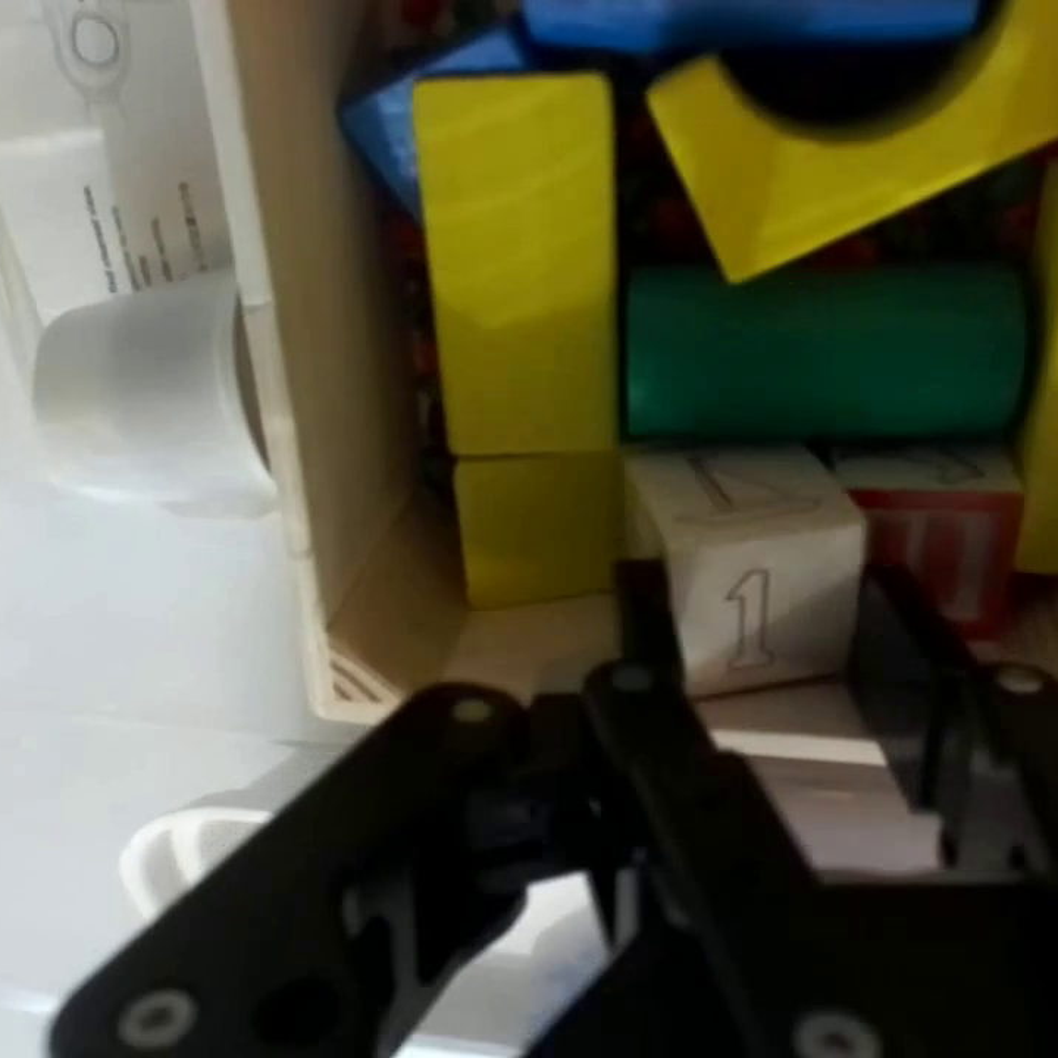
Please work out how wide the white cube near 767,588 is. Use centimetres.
3.1cm
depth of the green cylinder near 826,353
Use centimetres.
16.7cm
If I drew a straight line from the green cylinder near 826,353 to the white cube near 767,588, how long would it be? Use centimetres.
3.8cm
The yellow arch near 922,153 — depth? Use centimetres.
15.0cm
